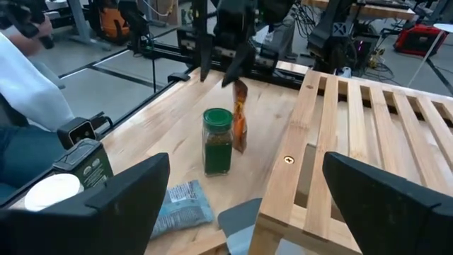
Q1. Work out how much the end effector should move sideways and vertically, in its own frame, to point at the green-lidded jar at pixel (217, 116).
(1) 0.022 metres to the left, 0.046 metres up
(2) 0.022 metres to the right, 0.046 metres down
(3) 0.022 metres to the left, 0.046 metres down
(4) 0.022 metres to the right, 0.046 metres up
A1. (3) 0.022 metres to the left, 0.046 metres down

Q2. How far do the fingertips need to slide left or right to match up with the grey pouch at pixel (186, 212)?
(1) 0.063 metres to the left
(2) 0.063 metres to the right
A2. (1) 0.063 metres to the left

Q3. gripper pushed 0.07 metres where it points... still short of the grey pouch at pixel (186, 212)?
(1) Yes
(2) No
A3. (1) Yes

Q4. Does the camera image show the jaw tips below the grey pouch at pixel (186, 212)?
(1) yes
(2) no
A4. (2) no

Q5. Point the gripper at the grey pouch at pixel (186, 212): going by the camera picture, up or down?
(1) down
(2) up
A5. (1) down

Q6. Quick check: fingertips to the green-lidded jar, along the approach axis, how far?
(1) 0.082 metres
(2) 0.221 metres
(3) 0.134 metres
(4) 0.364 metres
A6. (2) 0.221 metres

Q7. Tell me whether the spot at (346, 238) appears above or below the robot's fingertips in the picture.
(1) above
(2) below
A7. (2) below

